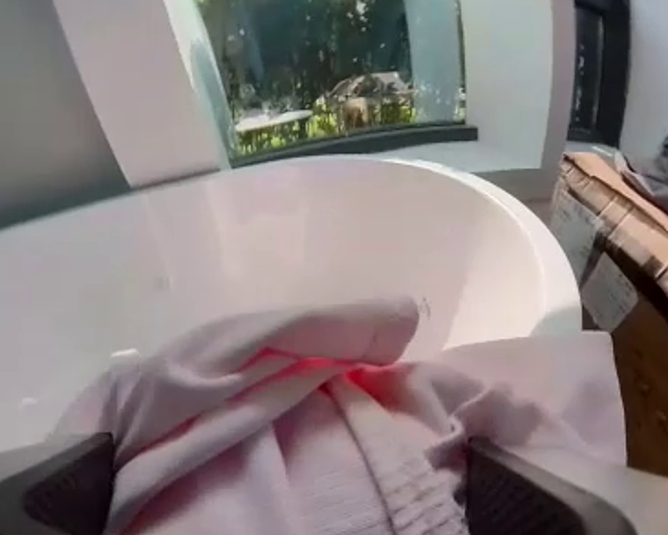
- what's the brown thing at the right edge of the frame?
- It's a cardboard box with white labels on its side.
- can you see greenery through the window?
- Yes, trees and plants outside.
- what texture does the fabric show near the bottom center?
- It has a ribbed texture with fine parallel lines.
- Checking: how far is the white bathtub at x=247, y=240 from my camera right now (cm)? Answer in a sentence.
- The white bathtub at x=247, y=240 lies at roughly 51.0 cm from the camera.
